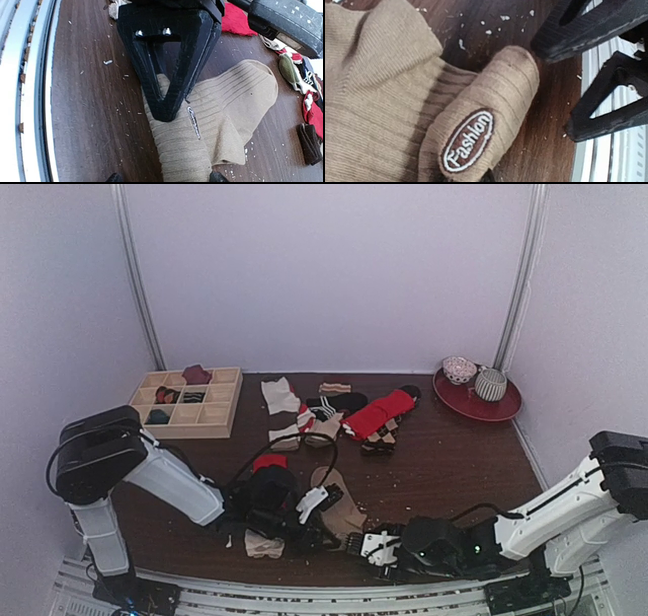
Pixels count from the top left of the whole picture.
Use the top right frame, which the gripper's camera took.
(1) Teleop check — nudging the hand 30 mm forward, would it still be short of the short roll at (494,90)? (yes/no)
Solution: No
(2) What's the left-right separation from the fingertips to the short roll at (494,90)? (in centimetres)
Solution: right by 1.2
